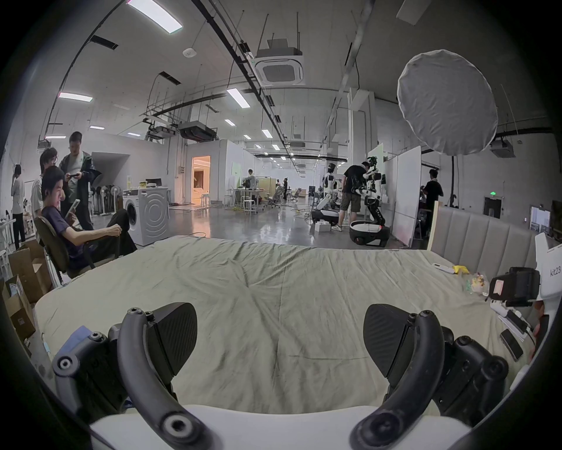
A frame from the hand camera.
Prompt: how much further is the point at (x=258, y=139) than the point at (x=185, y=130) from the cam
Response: Looks like 1.88 m.

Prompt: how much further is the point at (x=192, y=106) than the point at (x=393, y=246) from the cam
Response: Looks like 2.69 m.

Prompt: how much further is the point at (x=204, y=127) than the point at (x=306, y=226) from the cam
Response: Looks like 1.63 m.

